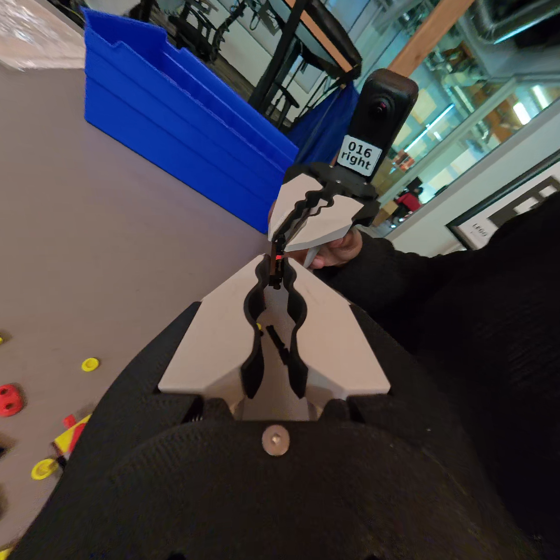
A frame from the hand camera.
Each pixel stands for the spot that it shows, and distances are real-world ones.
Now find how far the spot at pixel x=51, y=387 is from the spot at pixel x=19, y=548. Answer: 12.6 cm.
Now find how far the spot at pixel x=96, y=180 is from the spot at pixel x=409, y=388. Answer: 31.4 cm.
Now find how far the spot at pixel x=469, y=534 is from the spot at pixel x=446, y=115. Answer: 636.7 cm.
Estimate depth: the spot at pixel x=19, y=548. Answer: 4.0 cm.
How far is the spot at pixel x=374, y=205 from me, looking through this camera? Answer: 21.5 cm.
